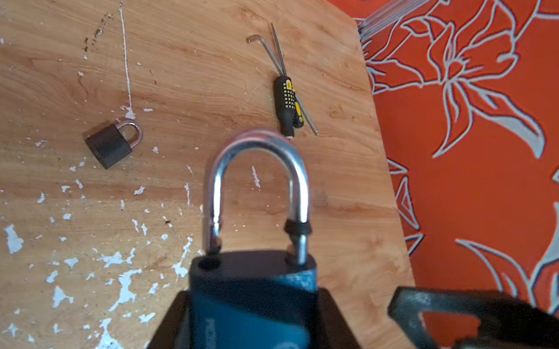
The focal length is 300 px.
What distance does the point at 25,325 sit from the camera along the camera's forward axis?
21.5 centimetres

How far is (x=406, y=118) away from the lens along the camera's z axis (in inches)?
28.89

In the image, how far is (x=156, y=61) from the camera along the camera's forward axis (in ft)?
1.085

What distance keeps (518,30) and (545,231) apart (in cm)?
34.5

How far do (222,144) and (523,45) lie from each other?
720 mm

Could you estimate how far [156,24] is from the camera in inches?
13.38

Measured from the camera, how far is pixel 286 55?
51.1 cm

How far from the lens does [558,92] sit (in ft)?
1.804

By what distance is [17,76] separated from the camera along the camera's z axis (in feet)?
0.761

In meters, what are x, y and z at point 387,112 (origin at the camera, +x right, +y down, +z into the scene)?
(0.268, -0.151, 0.768)

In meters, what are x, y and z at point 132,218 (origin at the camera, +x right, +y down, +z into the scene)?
(-0.143, 0.039, 0.281)

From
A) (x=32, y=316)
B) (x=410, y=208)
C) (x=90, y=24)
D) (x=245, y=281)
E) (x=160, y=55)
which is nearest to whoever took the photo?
(x=245, y=281)

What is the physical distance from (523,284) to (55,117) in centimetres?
73.5

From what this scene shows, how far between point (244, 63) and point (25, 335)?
0.370 meters

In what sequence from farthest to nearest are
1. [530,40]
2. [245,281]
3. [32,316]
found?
[530,40] > [32,316] > [245,281]

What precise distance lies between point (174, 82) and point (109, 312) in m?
0.232

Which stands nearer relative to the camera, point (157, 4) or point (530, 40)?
point (157, 4)

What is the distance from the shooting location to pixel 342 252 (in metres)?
0.495

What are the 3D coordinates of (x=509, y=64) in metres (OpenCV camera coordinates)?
(0.436, -0.202, 0.598)

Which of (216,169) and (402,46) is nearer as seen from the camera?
(216,169)

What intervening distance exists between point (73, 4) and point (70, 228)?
21.5 cm

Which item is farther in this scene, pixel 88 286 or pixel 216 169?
pixel 88 286

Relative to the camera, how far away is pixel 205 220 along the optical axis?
0.089 metres
